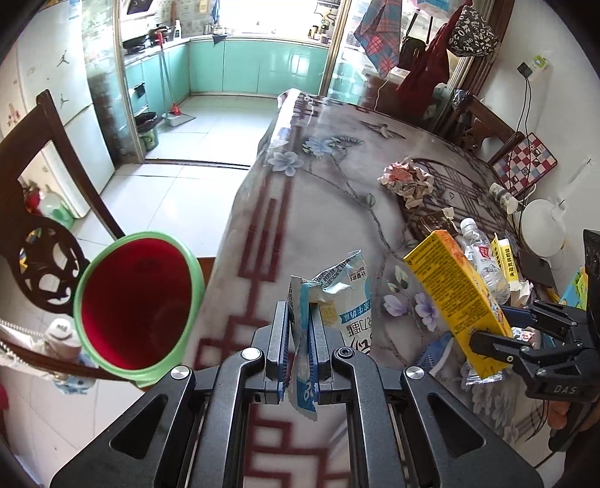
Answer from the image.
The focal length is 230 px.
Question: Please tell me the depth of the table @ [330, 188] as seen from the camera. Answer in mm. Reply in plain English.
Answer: It's roughly 346 mm from the lens.

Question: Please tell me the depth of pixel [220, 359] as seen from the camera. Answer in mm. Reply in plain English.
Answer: It's roughly 193 mm from the lens.

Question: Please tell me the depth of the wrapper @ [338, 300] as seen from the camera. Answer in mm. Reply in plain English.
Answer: It's roughly 143 mm from the lens.

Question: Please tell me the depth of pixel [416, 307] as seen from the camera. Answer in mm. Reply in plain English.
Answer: It's roughly 254 mm from the lens.

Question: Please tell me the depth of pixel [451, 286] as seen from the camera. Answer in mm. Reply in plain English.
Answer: It's roughly 143 mm from the lens.

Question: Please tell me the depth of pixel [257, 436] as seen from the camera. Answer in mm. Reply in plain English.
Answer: It's roughly 156 mm from the lens.

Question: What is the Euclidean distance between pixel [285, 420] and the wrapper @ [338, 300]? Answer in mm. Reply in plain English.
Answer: 134 mm

